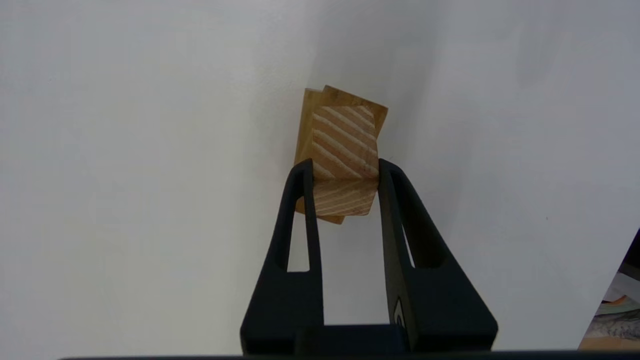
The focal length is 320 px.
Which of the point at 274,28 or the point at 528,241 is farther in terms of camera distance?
the point at 528,241

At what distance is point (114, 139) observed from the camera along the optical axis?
18.0cm

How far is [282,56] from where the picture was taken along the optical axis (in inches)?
6.68

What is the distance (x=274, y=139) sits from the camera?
18.3cm

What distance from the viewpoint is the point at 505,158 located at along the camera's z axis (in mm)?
191

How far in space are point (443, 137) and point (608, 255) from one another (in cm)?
14.7

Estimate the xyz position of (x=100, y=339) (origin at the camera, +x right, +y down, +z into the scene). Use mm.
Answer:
(-156, 107, 221)

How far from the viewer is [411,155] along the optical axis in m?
0.188

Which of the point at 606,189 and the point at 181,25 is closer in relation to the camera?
the point at 181,25

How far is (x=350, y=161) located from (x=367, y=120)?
1.9 cm

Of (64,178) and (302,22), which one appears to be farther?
(64,178)

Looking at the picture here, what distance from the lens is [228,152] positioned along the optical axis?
184 millimetres

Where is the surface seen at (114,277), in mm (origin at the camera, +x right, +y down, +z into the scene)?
(-136, 60, 207)

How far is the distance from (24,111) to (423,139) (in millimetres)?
220

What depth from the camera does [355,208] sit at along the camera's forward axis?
0.456 feet

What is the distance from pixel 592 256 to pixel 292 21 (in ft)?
0.794

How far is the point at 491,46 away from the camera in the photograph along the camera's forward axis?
17.1 cm

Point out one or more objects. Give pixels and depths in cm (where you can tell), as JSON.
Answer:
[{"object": "rectangular block", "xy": [350, 96]}, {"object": "triangular block", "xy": [345, 145], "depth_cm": 12.6}]
